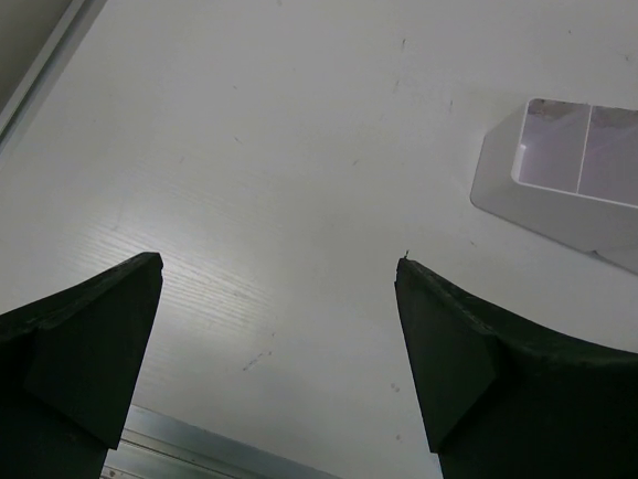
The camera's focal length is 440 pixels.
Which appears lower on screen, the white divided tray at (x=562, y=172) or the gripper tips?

the gripper tips

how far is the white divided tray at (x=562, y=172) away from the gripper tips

13.5in

